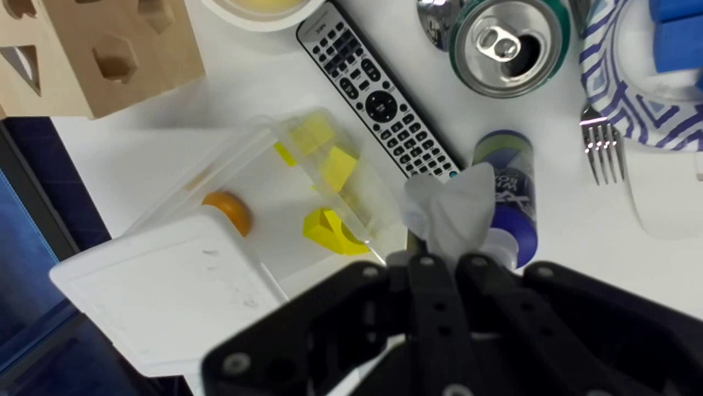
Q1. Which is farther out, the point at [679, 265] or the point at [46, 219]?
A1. point at [46, 219]

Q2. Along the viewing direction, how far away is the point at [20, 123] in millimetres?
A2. 1826

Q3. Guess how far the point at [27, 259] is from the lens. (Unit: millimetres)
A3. 2066

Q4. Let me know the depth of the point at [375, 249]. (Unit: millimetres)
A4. 330

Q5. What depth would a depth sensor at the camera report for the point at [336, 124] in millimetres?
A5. 407

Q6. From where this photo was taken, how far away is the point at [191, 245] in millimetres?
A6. 382

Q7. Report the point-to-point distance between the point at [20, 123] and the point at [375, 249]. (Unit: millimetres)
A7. 2174

